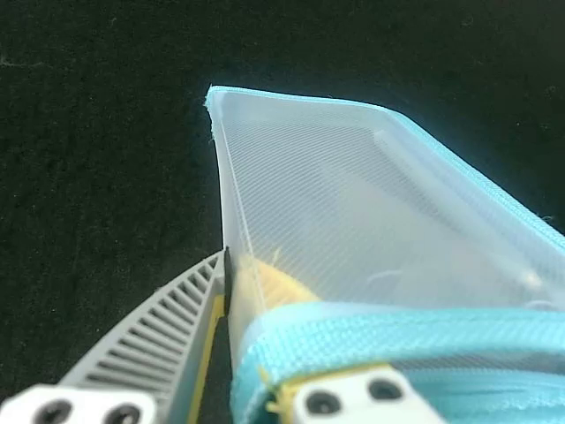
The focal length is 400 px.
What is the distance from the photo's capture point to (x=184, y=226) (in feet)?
0.799

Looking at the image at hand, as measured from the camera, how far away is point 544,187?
28.6 cm

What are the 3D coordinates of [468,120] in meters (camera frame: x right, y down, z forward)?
(0.149, -0.066, 0.307)

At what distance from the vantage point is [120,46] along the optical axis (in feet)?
1.003

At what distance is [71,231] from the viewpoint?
235 millimetres

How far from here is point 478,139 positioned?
0.300 m

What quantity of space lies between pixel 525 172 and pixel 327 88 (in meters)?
0.156

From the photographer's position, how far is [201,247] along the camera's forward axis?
239mm

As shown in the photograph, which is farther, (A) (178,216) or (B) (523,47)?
(B) (523,47)

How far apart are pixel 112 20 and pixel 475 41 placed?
0.996 feet

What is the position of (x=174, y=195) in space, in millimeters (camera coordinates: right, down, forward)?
(-62, -7, 253)

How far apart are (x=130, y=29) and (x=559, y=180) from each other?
341 millimetres

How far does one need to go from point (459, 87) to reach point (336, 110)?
112 millimetres

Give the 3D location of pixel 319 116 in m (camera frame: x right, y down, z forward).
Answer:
(0.033, -0.064, 0.282)

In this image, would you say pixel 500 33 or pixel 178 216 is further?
pixel 500 33

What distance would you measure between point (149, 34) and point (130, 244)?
175 mm

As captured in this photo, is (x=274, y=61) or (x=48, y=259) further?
(x=274, y=61)

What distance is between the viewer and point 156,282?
227 millimetres

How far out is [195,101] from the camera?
289 mm

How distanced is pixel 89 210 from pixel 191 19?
0.591 ft

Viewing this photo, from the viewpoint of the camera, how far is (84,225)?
0.238 metres
